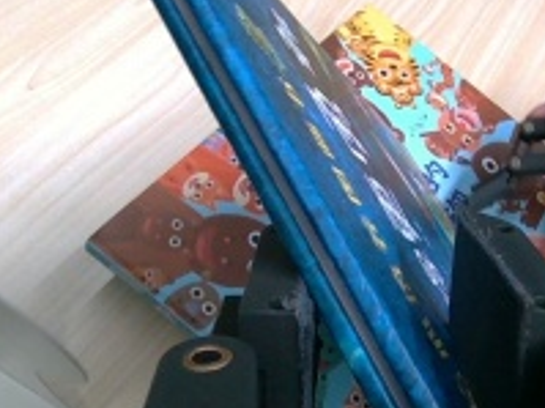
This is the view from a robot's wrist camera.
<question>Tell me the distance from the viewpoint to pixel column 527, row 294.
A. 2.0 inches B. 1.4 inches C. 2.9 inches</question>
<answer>C</answer>
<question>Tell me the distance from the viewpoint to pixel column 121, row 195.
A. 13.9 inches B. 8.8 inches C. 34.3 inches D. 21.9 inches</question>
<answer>A</answer>
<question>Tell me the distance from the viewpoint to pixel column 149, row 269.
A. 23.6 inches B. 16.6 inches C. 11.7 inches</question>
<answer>C</answer>
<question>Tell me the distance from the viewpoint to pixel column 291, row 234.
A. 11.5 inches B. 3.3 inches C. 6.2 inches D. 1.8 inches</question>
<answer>B</answer>
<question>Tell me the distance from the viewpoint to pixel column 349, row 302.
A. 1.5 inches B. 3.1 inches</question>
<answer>B</answer>
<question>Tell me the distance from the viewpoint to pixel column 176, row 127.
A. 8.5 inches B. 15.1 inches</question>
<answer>B</answer>
